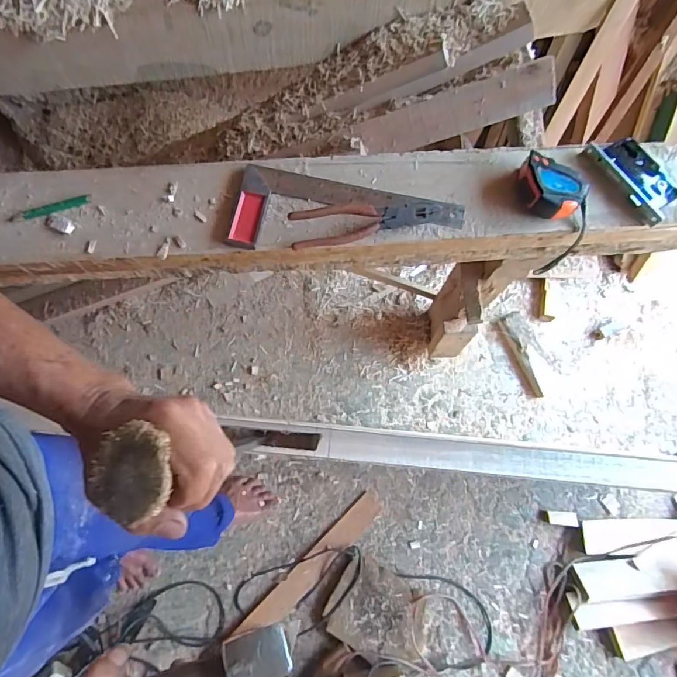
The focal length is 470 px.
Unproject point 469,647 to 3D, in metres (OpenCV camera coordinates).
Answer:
(0.301, 0.716, 1.095)

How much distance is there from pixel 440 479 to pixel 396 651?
0.400 m

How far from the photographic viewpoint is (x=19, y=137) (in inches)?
46.47

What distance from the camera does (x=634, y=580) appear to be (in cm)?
111.7

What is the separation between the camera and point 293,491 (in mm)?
1174

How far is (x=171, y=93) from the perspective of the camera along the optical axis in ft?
3.908

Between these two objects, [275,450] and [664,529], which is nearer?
[275,450]

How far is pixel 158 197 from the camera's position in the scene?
2.031ft

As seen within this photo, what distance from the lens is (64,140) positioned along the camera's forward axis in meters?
1.183

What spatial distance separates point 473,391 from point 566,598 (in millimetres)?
527

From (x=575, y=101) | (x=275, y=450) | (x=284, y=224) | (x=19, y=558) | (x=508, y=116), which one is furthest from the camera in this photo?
(x=575, y=101)

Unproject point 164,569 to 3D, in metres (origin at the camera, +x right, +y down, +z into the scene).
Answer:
(-0.415, 0.549, 1.091)

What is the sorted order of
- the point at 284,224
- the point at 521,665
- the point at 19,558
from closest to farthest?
1. the point at 19,558
2. the point at 284,224
3. the point at 521,665

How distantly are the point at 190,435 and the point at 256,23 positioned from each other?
0.725 m

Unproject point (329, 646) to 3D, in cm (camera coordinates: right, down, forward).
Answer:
(-2.2, 70.4, 106.3)

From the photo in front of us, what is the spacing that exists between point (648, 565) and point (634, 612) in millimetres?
111

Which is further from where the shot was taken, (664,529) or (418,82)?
(664,529)

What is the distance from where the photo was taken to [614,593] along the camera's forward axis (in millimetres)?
1115

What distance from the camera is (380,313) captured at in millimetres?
1311

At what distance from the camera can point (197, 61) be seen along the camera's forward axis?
787 mm

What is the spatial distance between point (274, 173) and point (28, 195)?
1.087 feet

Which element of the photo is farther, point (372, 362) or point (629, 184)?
point (372, 362)

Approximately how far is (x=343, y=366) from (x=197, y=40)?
0.803 metres
